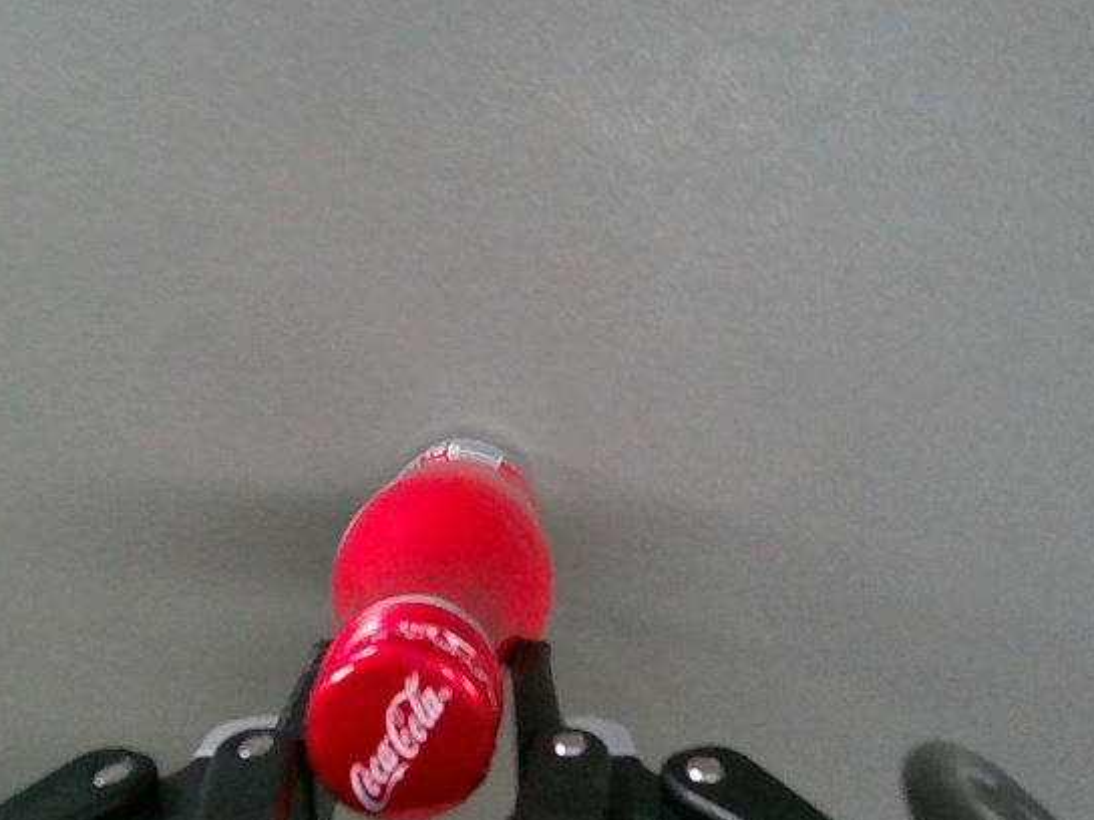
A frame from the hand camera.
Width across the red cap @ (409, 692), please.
Around 25 mm
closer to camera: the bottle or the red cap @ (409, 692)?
The red cap
